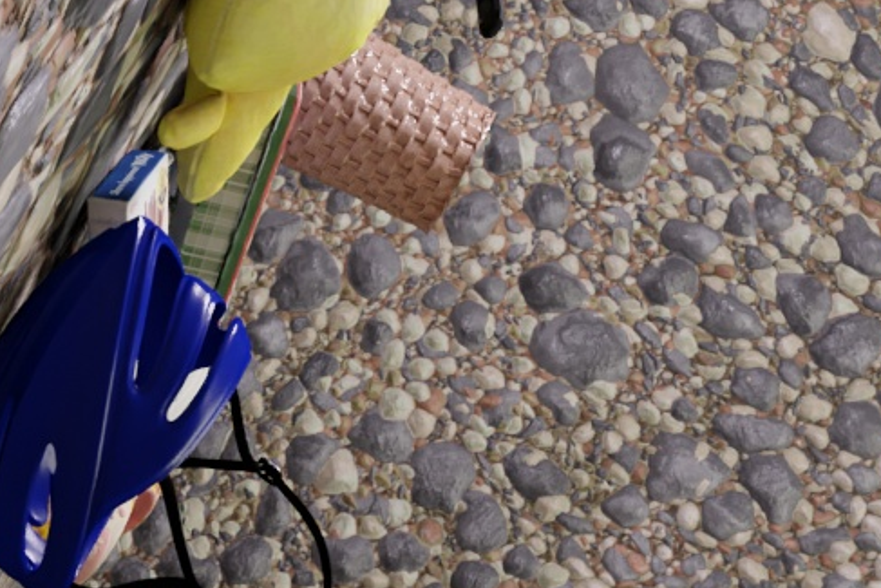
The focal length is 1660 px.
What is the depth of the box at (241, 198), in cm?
110.6
